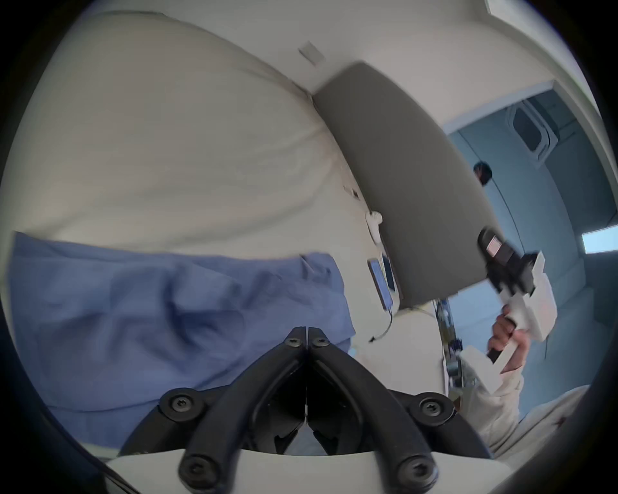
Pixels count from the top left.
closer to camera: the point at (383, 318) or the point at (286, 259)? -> point at (286, 259)
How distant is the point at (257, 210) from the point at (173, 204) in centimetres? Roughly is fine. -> 13
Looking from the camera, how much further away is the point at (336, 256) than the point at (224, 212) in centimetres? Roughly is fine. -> 19
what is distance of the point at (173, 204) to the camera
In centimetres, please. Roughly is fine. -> 17
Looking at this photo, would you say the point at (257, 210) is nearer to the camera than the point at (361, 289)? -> yes
